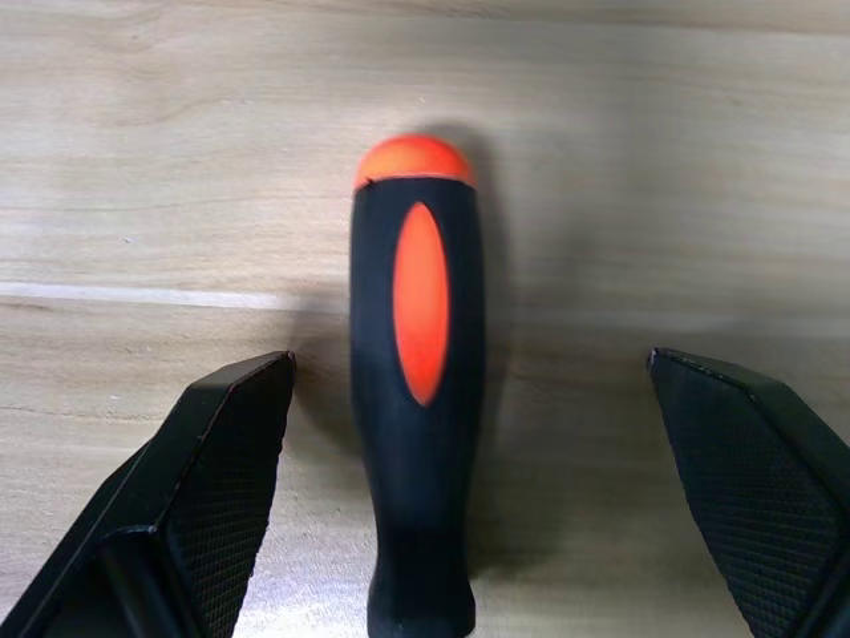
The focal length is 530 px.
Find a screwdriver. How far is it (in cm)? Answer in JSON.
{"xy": [415, 384], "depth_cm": 8.9}
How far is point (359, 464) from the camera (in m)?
0.105
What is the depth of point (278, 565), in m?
0.102
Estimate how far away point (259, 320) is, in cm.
11.1
